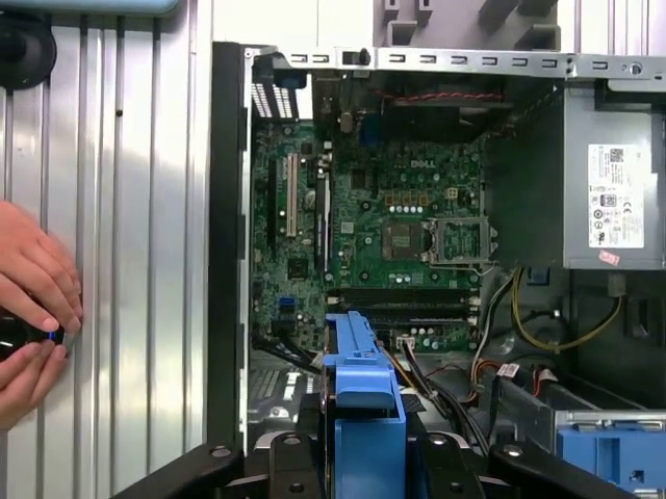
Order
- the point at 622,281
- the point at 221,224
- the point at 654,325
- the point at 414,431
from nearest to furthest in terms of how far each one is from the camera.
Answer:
the point at 414,431 → the point at 221,224 → the point at 654,325 → the point at 622,281

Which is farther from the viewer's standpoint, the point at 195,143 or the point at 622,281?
the point at 195,143

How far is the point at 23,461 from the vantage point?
1.473 feet

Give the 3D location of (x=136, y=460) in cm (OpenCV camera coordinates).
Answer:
(-21.4, 22.8, 45.1)

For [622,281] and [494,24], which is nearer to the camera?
[622,281]

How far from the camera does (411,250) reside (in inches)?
17.43

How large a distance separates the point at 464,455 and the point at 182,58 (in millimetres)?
488

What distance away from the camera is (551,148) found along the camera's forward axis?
326 mm

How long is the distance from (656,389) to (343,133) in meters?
0.37

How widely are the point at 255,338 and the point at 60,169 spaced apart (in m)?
0.29

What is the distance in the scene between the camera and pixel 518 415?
0.35 metres

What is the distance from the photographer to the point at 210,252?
282 millimetres

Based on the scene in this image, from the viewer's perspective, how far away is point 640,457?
294mm

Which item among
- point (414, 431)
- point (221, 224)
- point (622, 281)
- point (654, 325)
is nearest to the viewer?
point (414, 431)

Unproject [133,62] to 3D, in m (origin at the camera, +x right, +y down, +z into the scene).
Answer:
(-0.221, -0.215, 0.459)

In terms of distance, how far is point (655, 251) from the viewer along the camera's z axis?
307 mm

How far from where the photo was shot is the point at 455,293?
0.44 metres

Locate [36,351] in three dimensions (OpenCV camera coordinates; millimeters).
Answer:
(-289, 96, 403)

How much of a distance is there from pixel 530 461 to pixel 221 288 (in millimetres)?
220

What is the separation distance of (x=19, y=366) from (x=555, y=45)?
2.049 feet

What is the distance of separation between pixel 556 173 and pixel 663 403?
0.20 metres

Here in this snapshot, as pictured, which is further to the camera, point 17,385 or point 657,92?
point 17,385

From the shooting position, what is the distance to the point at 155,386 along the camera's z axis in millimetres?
454
